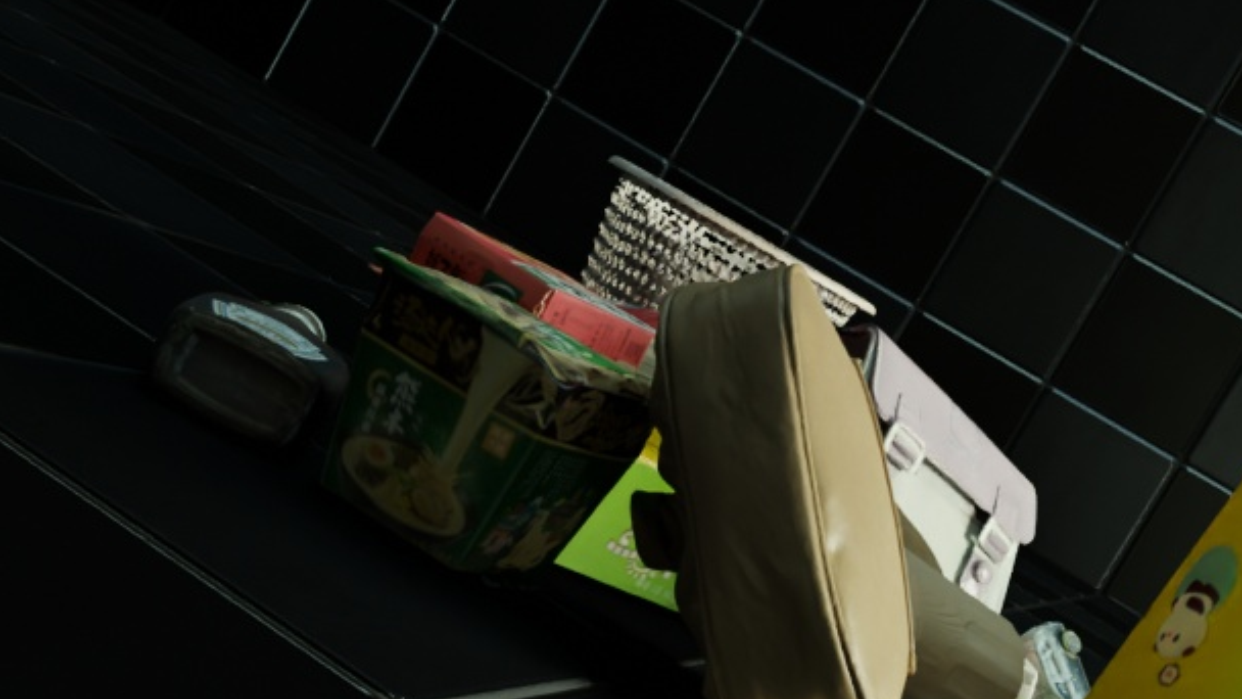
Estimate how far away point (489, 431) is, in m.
0.760
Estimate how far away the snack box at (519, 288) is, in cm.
100.9
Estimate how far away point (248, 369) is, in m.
0.851
